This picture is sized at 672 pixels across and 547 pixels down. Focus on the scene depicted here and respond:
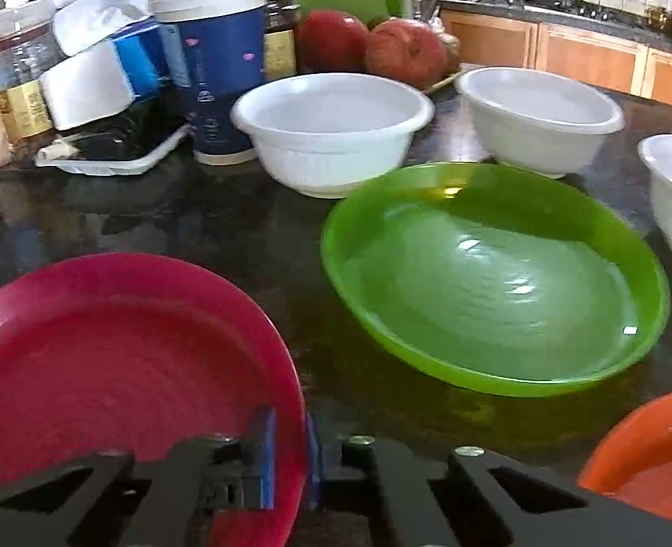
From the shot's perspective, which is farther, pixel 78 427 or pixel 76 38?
pixel 76 38

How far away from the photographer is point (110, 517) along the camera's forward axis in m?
0.066

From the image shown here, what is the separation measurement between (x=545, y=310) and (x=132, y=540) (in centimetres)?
22.9

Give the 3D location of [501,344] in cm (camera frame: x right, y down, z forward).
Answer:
(7.8, 3.2, 22.2)

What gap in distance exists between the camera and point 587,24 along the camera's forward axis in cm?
199.7

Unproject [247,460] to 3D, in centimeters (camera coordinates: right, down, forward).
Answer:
(-1.7, 3.7, 9.4)

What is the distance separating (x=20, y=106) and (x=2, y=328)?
0.300 m

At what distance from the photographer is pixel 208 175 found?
360mm

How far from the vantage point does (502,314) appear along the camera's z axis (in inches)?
9.38

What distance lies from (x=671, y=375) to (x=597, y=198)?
0.169m

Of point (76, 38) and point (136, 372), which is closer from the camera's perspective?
point (136, 372)

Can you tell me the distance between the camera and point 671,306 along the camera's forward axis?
0.791 feet

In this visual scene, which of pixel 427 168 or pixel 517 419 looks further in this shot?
pixel 427 168

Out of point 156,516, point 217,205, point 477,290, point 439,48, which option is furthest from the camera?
point 439,48

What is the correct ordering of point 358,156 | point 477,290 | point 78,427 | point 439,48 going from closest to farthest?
point 78,427 → point 477,290 → point 358,156 → point 439,48

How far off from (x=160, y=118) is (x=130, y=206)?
0.084 m

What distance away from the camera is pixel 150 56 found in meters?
0.331

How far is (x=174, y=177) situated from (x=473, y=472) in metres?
0.335

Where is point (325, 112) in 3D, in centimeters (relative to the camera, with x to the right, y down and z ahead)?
(-0.7, -11.9, 35.6)

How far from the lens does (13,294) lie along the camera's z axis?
0.557 feet

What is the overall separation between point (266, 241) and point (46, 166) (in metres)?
0.236

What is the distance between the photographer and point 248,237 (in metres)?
0.295

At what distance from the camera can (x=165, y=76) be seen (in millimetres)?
343
